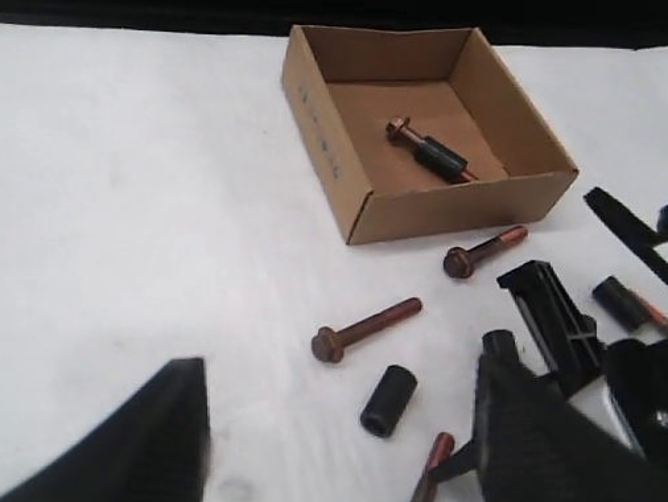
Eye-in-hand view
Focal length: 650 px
**distance from camera to the spot at pixel (90, 205) (m)? A rough figure will do. Leave out the unit.**
0.37

**Of the spot at pixel (119, 287) and the cardboard box at pixel (452, 209), which one is farther from the camera?**
cardboard box at pixel (452, 209)

**Based on this photo, what's the distance between the spot at pixel (378, 258) and the cardboard box at pixel (452, 209) (m)? A rough figure will do. Leave out the unit.**
0.06

**Quick one: depth of the spot at pixel (378, 258) (m)? A rough figure will do. Leave out the unit.**
0.40

**Who is nearer to the camera, the spot at pixel (188, 206) or the spot at pixel (428, 11)?**
spot at pixel (188, 206)

**Tell me how far it is between the spot at pixel (188, 206) and the spot at pixel (90, 205). (in m) A rough figure will do. Leave out the unit.**
0.05

**Say whether the spot at pixel (474, 251) is located less than 0.2 m from the camera that shot this. Answer yes or no.**
No.

**How much distance separates the camera from the spot at pixel (557, 476) (m)? A rough figure will do. Leave out the unit.**
0.08

